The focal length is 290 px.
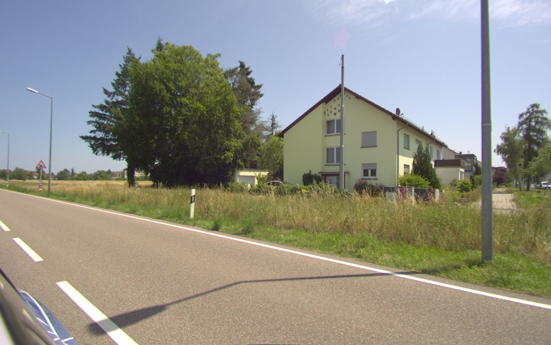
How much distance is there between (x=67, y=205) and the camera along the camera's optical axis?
16073 millimetres

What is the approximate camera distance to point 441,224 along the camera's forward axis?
250 inches

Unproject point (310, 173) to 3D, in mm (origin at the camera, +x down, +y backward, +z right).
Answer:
(188, -27920, 3777)

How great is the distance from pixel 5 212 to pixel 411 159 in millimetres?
29420

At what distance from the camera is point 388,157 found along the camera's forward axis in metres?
23.9

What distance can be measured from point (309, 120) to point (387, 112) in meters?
7.46

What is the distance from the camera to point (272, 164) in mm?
38459

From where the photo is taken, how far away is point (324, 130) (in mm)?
27800

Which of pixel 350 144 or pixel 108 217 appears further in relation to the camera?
pixel 350 144

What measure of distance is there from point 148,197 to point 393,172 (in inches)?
735

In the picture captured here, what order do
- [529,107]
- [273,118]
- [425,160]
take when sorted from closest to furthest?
[425,160] → [529,107] → [273,118]

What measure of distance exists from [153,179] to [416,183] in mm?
32316

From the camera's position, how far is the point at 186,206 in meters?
10.3

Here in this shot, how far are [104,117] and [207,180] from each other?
2662cm

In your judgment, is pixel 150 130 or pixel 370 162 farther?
pixel 150 130

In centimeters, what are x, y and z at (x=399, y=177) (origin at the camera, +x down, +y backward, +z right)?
(47, -2248, 1010)

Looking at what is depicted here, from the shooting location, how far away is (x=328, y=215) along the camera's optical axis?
24.6 ft

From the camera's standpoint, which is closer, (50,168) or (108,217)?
(108,217)

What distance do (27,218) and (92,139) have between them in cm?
3859

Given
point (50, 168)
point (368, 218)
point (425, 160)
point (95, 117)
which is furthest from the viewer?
point (95, 117)

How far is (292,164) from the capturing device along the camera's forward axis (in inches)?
1156

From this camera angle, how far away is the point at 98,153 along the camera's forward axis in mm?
43638

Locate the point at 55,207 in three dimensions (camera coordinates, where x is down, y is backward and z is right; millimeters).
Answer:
(1828, -14913, -11240)
